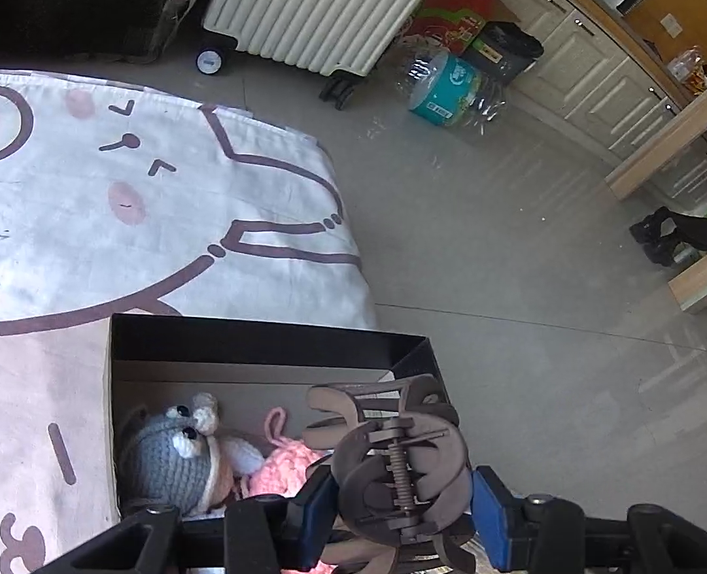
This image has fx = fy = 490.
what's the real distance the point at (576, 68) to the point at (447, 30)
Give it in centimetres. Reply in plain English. Going straight from the point at (576, 68) to the point at (447, 30) covers 68 centimetres.
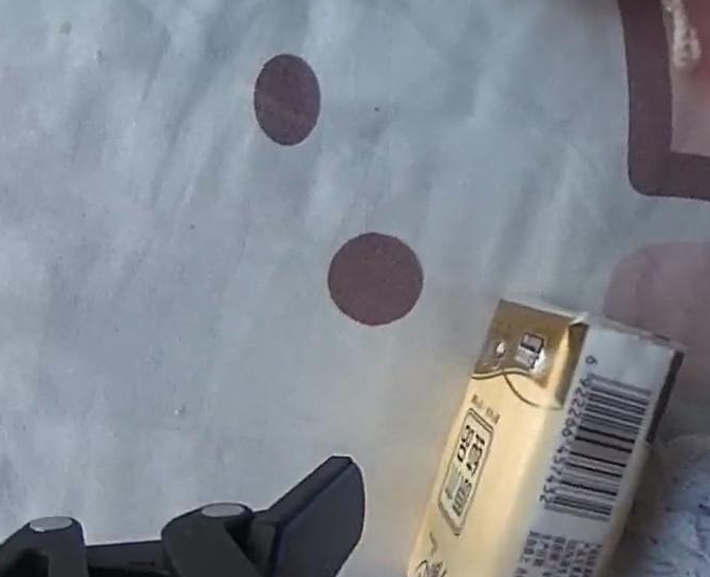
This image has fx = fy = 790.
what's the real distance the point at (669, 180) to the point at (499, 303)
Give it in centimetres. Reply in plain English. Going straight from the point at (669, 180) to the point at (499, 303) covers 5 centimetres.
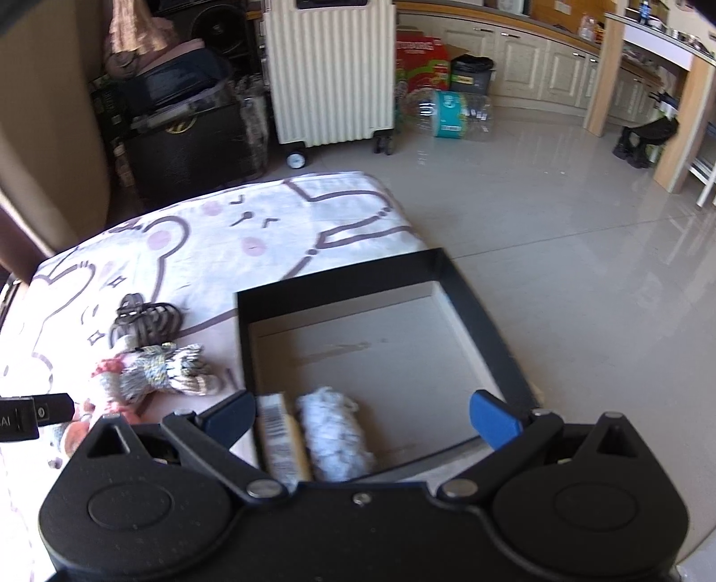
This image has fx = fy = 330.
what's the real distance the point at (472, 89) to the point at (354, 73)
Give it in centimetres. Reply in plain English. Going straight from the point at (472, 89) to the point at (354, 73) covers 61 centimetres.
